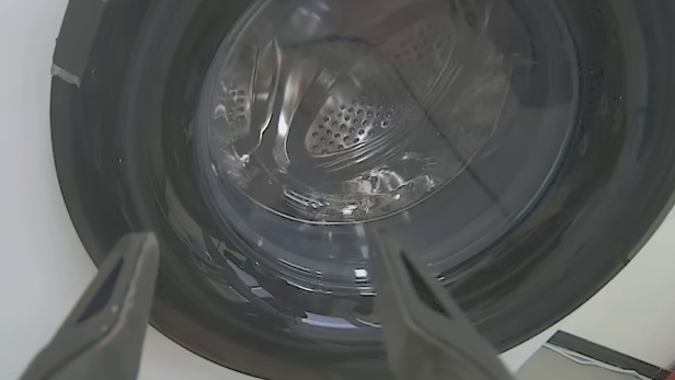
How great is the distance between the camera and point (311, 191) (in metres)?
0.486

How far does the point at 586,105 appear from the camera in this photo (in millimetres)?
446

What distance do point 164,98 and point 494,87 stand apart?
26.7 centimetres

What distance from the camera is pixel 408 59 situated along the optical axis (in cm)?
43.7

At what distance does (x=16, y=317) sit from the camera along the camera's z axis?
468 millimetres

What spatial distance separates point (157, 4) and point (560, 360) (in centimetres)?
125.2

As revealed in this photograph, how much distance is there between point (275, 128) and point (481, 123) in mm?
178

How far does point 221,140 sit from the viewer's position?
0.426m

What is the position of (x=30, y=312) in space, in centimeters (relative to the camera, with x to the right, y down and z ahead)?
(-28.5, 11.5, 46.9)

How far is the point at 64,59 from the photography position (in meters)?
0.326

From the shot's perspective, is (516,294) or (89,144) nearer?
(89,144)

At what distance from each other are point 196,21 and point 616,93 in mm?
314

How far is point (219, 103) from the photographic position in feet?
1.342

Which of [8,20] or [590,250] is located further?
[590,250]

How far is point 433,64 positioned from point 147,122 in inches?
9.03

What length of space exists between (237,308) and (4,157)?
0.745ft

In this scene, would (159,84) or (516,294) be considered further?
(516,294)

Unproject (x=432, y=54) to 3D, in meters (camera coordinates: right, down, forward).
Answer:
(0.072, -0.107, 0.437)

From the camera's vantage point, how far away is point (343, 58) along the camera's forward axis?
426 mm

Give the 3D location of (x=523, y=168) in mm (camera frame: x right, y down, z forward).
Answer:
(157, -19, 493)

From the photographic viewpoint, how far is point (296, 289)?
0.485 metres
